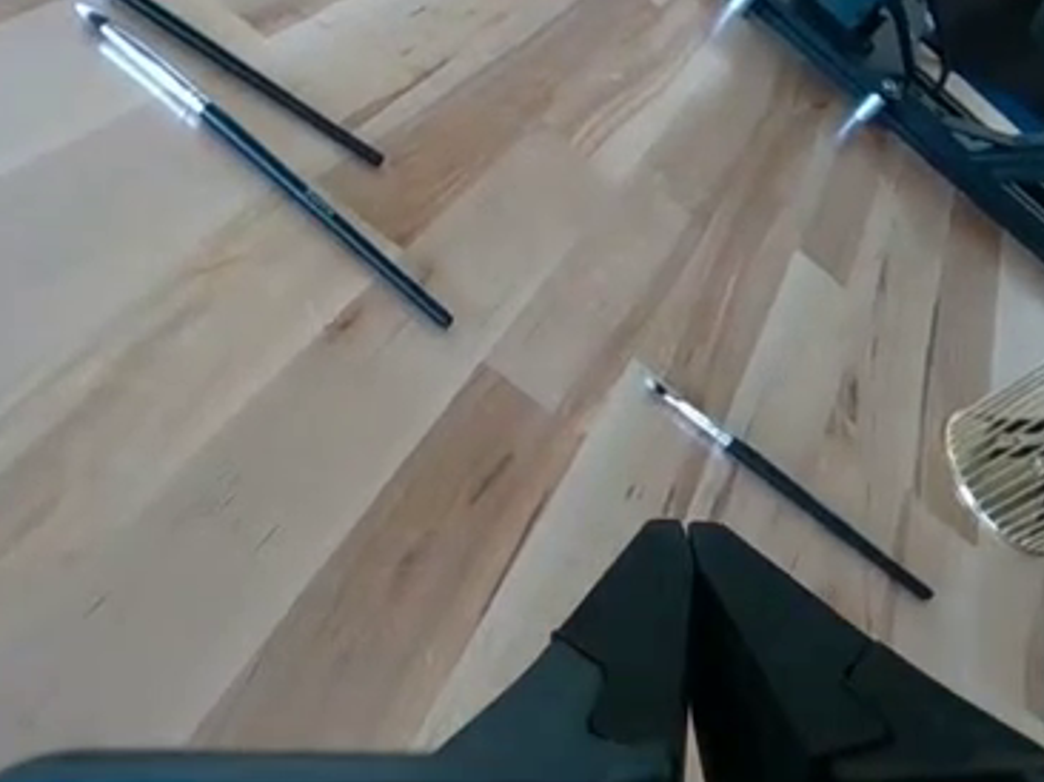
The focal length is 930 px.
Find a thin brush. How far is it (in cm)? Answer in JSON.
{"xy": [124, 47], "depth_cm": 30.0}
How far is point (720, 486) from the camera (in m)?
0.340
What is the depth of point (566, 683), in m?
0.066
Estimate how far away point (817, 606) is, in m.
0.082
